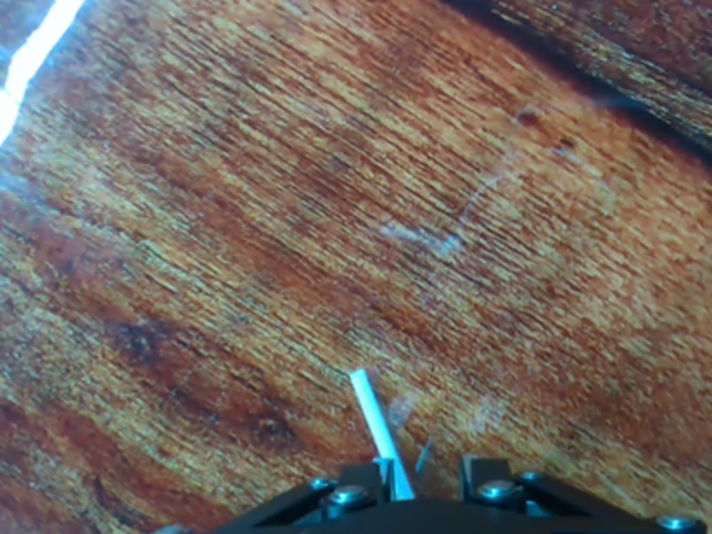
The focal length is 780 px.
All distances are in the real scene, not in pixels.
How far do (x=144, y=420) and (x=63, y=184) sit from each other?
88 millimetres

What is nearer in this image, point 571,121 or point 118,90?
point 571,121

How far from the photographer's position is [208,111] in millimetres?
265

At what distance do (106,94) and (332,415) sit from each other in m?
0.133

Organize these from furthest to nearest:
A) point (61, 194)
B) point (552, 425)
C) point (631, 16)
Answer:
point (61, 194) > point (552, 425) > point (631, 16)

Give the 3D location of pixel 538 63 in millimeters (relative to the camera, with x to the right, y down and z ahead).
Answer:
(57, -64, 240)

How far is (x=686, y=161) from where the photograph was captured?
0.235 m

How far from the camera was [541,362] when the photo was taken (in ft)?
0.838

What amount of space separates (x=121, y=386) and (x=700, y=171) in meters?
0.211

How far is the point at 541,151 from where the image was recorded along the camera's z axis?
0.244m

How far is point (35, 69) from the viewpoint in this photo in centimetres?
27.6

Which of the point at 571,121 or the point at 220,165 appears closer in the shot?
the point at 571,121

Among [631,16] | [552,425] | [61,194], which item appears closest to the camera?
[631,16]

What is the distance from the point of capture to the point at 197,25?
261mm

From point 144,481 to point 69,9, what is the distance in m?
0.166

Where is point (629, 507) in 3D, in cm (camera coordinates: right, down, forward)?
(9.2, 8.1, 25.7)

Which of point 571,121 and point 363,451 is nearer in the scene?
point 571,121

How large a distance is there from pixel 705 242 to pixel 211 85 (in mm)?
168

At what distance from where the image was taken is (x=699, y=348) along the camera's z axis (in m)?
0.243

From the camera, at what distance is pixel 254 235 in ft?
0.884

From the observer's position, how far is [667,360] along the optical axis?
24.6cm

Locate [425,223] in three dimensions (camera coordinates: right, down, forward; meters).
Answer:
(0.023, -0.014, 0.256)

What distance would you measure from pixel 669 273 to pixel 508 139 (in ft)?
0.221
